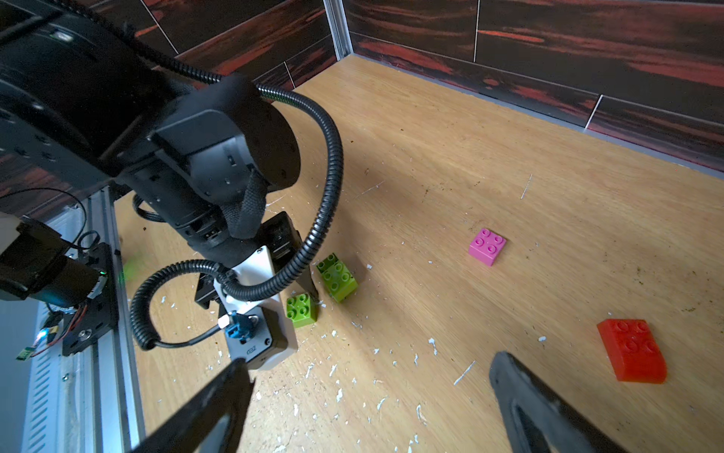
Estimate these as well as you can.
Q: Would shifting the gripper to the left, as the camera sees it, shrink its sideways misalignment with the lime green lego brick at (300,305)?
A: yes
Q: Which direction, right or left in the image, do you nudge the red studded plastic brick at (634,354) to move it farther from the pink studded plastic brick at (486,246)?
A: right
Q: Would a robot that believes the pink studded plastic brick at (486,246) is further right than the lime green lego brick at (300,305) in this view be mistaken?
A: no
